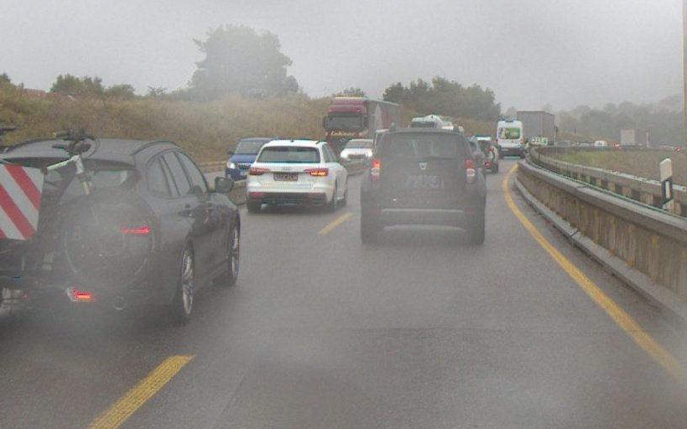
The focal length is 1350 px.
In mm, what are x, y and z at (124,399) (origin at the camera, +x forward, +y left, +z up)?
(9087, 1436, -1155)

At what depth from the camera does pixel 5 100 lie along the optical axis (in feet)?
201

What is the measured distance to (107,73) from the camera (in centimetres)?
929

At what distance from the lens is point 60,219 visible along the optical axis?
9566 millimetres

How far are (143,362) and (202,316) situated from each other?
548 millimetres

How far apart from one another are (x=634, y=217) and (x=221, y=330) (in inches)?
224

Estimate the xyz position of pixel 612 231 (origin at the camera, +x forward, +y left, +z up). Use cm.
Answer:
(1351, -270, -16)

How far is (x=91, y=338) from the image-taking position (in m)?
9.39

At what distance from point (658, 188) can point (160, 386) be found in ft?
20.3

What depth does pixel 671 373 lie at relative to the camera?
43.9ft

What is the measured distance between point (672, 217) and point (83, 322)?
6.62 m

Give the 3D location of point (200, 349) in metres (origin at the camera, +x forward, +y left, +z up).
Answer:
(9.74, 1.00, -0.91)

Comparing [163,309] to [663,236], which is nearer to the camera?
[163,309]

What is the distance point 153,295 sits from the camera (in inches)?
364

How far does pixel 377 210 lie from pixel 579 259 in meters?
5.49

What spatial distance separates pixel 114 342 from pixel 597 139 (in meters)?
6.13

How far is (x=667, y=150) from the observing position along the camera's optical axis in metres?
13.5

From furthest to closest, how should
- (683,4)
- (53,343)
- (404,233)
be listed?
(404,233)
(683,4)
(53,343)

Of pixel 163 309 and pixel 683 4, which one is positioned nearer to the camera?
pixel 163 309

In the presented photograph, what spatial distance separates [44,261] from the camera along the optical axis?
9233 millimetres

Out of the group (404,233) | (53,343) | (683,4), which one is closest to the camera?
(53,343)

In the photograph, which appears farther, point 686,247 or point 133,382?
point 686,247

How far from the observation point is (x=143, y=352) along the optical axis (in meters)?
9.37
